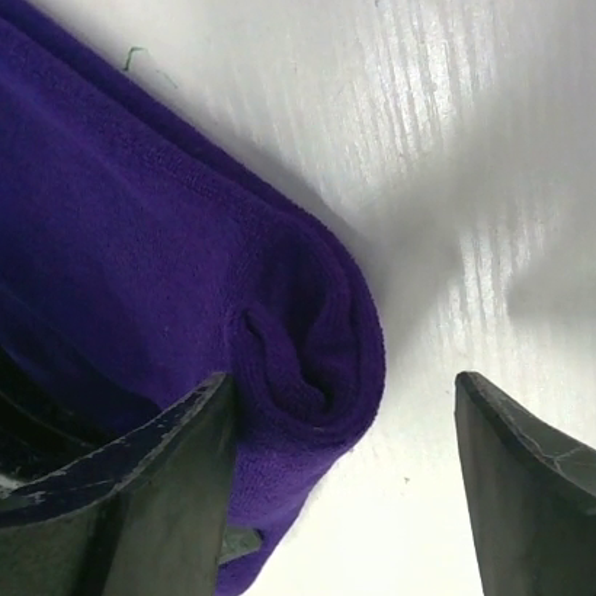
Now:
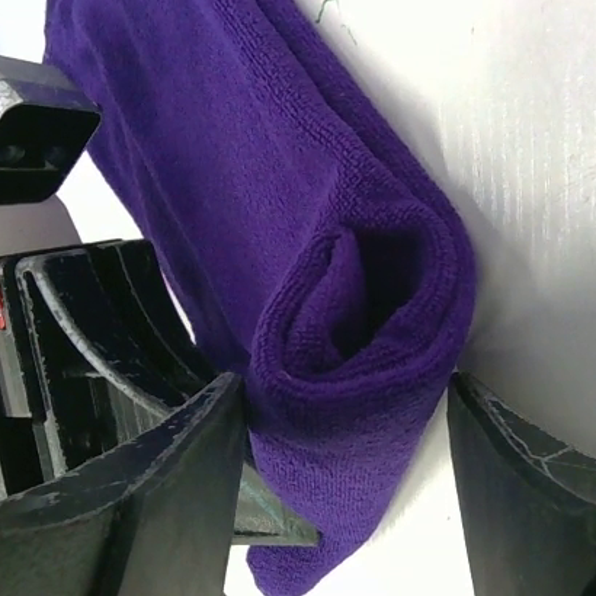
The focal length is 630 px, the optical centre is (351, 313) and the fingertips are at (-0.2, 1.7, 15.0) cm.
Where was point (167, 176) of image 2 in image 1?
out of view
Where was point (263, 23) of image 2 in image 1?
[99, 95]
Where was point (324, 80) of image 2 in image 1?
[176, 136]
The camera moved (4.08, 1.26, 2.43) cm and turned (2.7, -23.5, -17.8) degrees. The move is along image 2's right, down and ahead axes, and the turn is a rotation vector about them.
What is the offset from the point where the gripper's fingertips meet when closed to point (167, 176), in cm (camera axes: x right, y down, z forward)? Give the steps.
In image 1: out of view, so can't triangulate
Depth ≈ 22.4 cm
Right of the camera = (x - centre x) · depth / focal length = (167 - 351) · 22.4 / 630 = -6.5 cm
Down from the camera = (y - centre y) · depth / focal length = (176 - 313) · 22.4 / 630 = -4.9 cm
From the fingertips = (right, down, depth) - fingertips = (-6.5, -4.9, 22.4) - (-0.2, 1.7, 15.0) = (-6.3, -6.6, 7.4) cm
Between the fingers? no
